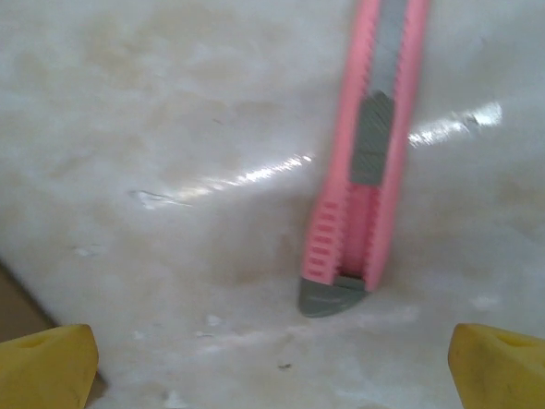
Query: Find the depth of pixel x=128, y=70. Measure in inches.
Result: 6.9 in
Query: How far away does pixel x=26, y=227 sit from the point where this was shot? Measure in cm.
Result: 20.4 cm
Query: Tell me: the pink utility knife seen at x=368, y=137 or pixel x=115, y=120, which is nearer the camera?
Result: The pink utility knife seen at x=368, y=137
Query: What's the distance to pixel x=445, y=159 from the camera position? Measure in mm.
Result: 151 mm
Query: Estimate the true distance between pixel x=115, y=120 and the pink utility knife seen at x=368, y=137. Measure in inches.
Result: 4.8 in
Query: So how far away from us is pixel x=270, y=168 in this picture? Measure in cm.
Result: 16.8 cm
